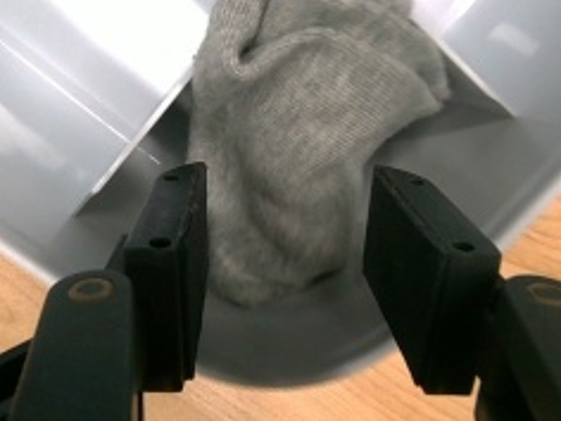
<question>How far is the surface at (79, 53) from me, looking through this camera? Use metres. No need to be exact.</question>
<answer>0.15</answer>
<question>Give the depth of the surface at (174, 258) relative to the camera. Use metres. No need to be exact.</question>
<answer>0.07</answer>
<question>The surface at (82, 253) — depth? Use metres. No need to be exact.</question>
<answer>0.09</answer>
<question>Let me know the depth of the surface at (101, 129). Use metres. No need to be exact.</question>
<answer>0.15</answer>
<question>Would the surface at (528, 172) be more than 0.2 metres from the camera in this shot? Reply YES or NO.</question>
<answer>NO</answer>
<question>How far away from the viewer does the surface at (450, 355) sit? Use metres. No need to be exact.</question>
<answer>0.08</answer>
